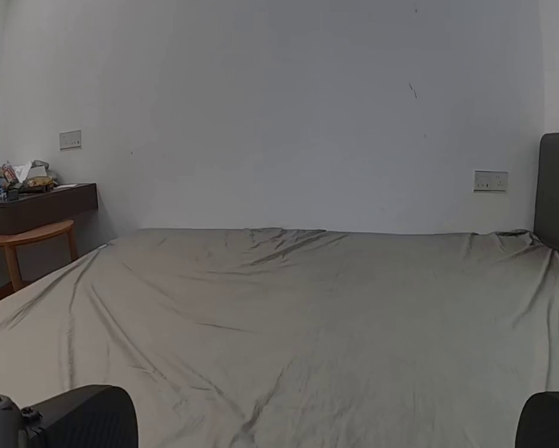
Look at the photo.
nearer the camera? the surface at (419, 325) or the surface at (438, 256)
surface at (419, 325)
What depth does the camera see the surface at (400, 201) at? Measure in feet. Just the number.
4.8
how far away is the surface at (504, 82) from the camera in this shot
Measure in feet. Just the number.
4.1
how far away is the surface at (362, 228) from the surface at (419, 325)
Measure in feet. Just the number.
2.8
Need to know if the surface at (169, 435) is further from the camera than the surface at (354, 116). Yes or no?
no
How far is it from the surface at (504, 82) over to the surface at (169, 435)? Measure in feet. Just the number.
5.7
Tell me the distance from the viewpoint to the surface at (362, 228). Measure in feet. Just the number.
4.9
